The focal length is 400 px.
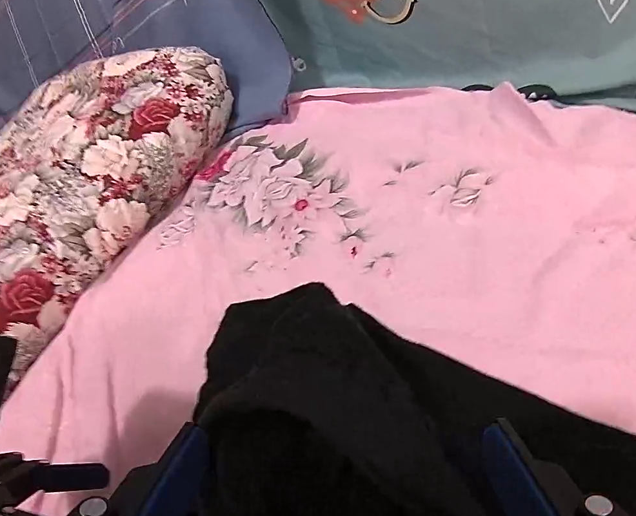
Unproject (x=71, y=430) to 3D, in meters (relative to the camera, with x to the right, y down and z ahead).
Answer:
(-0.215, 0.136, 0.268)

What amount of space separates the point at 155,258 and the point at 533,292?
1.224 feet

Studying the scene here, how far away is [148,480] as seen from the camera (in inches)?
3.05

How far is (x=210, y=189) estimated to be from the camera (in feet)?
1.589

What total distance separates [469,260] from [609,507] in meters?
0.247

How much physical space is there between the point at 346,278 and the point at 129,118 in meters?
0.372

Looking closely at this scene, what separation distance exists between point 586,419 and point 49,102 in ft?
2.720

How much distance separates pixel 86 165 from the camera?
0.422m

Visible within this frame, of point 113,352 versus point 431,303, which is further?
point 113,352

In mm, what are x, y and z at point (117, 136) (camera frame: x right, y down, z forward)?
(-256, -164, 450)

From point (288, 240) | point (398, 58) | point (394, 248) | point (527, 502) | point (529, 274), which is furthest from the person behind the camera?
point (398, 58)

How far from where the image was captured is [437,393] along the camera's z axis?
204 mm

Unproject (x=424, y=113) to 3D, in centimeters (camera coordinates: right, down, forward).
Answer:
(12.8, -18.5, 46.4)

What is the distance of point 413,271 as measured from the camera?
0.299 metres

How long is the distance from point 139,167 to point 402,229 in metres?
0.326

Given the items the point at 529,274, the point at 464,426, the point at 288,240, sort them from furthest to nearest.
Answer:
the point at 288,240 > the point at 529,274 > the point at 464,426

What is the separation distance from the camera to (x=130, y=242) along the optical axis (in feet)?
1.495

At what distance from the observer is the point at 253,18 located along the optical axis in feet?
1.609

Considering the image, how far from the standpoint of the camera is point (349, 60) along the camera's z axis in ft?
1.901

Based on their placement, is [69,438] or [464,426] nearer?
[464,426]

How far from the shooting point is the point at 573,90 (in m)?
0.398

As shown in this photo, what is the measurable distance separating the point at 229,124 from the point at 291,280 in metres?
0.367

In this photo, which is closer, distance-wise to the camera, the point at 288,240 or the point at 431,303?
the point at 431,303
